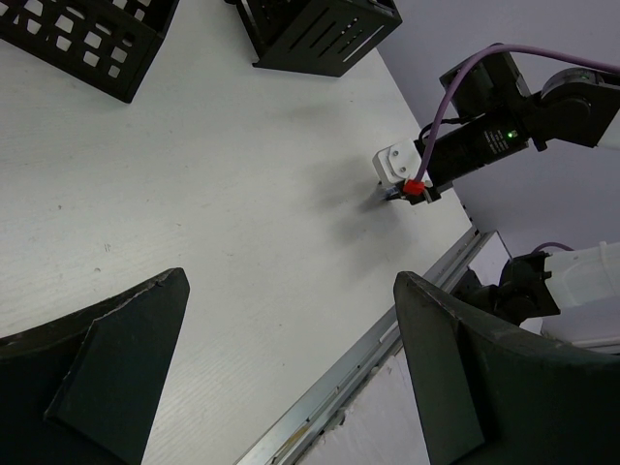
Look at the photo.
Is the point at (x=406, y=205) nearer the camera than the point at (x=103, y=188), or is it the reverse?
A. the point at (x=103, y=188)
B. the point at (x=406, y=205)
A
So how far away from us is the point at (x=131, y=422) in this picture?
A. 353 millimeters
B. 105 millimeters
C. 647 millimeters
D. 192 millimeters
B
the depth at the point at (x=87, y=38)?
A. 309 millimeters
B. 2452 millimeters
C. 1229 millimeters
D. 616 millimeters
A
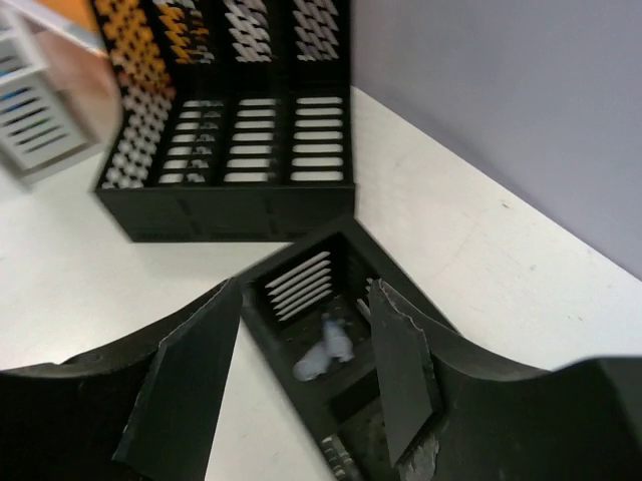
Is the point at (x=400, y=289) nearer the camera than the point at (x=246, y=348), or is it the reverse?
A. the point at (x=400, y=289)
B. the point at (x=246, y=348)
A
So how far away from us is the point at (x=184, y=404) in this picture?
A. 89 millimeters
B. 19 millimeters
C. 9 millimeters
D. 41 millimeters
A
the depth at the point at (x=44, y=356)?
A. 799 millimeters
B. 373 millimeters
B
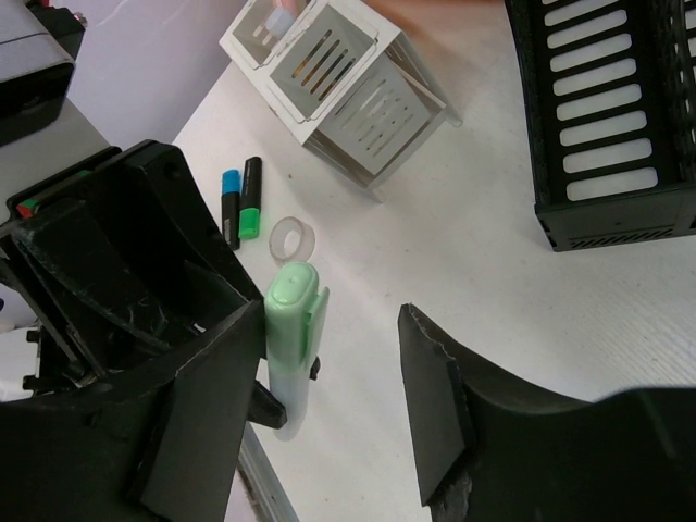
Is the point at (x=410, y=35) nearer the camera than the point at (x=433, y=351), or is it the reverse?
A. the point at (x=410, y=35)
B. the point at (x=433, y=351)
B
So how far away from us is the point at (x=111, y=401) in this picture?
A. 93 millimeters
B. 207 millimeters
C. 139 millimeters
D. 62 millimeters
D
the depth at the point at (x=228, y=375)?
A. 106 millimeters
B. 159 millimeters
A
